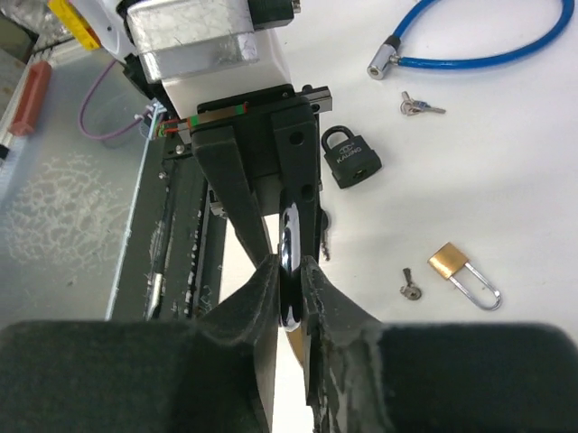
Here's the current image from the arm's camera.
Question: For my depth test, please say which of the spot at pixel x=99, y=167 and the spot at pixel x=172, y=419 is the farther object.
Answer: The spot at pixel x=99, y=167.

Question: Please give distance of the spot at pixel x=356, y=416 from the spot at pixel x=99, y=167.
Answer: 67.9 centimeters.

Question: What is the distance between the camera and the spot at pixel x=356, y=416?
Answer: 3.6 centimeters.

Question: What's the distance from my viewpoint to the spot at pixel x=199, y=303?
Answer: 45.8 centimeters.

